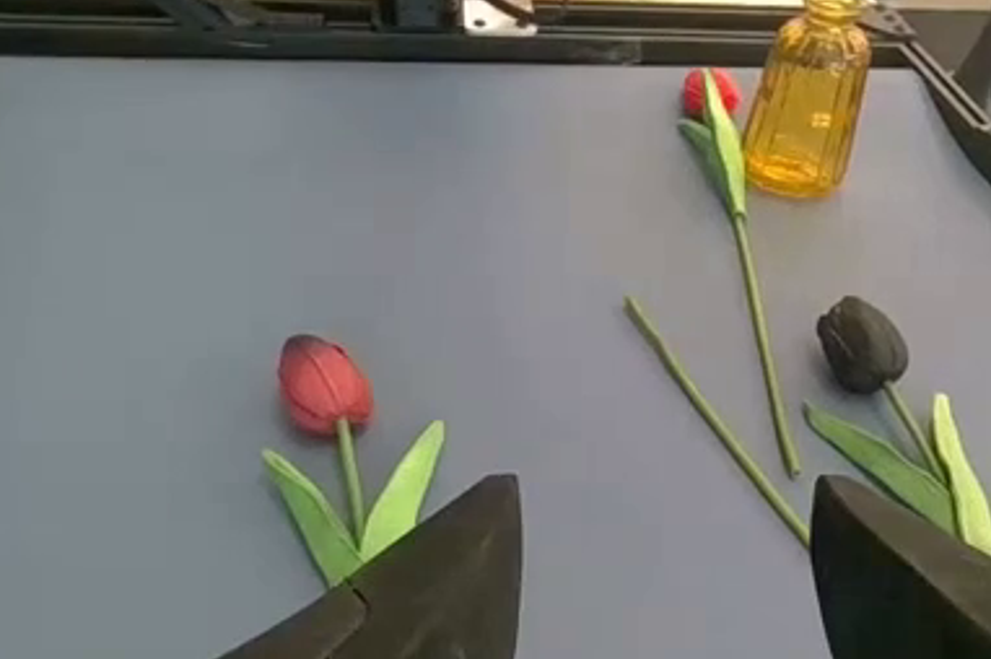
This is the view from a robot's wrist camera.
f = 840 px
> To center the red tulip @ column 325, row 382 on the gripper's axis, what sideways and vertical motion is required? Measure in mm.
The gripper should go 119 millimeters left and 67 millimeters down.
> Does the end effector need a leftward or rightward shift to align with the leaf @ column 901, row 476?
The answer is right.
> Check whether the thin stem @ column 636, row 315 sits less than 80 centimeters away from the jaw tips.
yes
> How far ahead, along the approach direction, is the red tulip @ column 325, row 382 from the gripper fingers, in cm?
22.1 centimeters along the approach axis.
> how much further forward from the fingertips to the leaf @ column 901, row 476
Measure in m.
Close to 0.220 meters.
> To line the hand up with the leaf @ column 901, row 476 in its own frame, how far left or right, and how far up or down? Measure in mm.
The sideways and vertical offset from the gripper's axis to the leaf @ column 901, row 476 is 119 millimeters right and 108 millimeters down.
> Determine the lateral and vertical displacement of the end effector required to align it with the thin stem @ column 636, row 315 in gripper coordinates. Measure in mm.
You'd move 11 millimeters right and 65 millimeters down.
